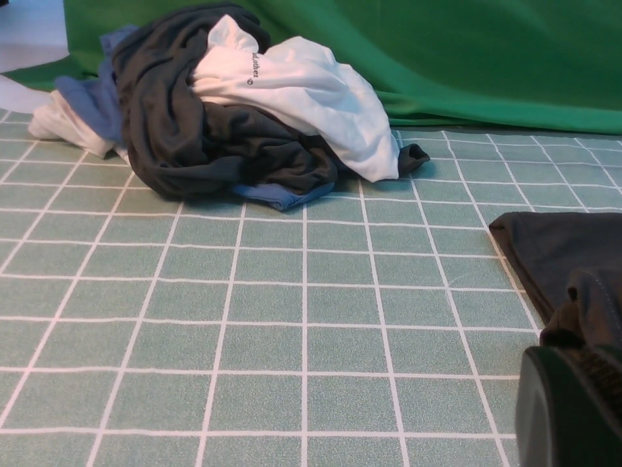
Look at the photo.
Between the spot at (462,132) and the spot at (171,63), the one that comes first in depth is the spot at (171,63).
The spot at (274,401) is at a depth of 30.2 cm.
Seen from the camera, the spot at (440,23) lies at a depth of 61.3 cm.
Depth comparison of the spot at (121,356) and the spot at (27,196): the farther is the spot at (27,196).
